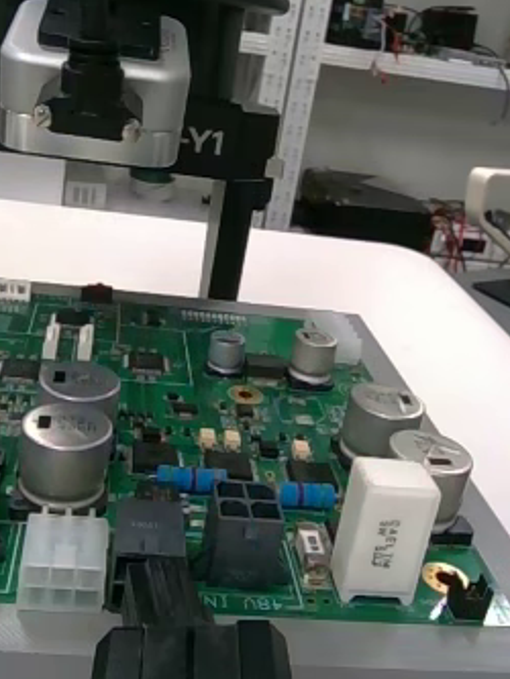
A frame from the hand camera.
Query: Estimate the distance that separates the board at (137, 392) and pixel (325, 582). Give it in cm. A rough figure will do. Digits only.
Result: 8
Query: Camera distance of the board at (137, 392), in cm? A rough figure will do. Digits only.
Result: 22
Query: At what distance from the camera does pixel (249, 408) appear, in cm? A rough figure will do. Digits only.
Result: 22
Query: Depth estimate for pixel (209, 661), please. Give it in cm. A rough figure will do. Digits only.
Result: 11
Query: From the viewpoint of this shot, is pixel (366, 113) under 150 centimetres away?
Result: Nope
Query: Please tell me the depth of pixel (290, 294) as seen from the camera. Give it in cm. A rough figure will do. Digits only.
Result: 73
